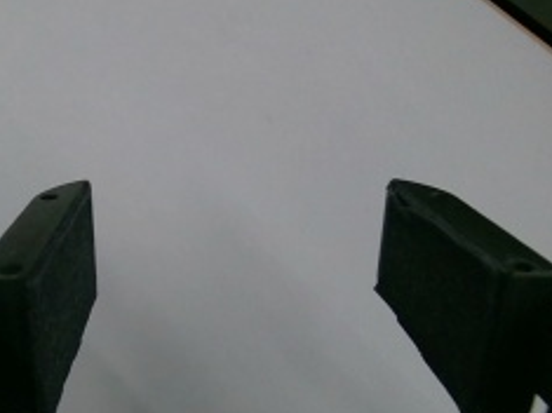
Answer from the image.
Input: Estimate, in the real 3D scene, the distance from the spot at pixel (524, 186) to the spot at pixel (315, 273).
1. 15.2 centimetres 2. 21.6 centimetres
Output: 1
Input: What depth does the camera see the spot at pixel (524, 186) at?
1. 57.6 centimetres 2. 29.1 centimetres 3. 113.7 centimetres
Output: 2
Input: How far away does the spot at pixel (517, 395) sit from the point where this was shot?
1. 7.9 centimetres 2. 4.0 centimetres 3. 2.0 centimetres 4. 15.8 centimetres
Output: 1
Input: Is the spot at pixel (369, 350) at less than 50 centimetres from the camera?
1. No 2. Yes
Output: 2
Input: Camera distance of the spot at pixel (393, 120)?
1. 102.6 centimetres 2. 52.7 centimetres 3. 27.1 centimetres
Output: 3
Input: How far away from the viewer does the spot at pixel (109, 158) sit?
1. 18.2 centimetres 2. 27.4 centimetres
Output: 1
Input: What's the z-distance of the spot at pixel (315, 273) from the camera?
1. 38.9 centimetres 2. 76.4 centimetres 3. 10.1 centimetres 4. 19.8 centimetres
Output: 4
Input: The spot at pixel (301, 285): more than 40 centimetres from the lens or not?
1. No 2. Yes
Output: 1
